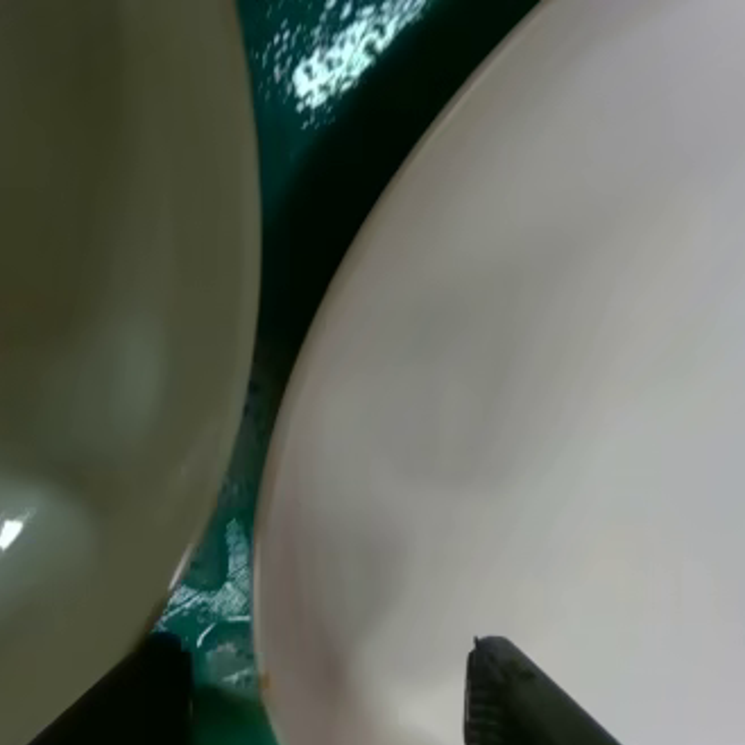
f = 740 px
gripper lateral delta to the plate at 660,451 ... 0.056 meters to the right
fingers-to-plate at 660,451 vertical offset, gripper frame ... 0.012 meters up
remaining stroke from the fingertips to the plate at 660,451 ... 0.036 meters
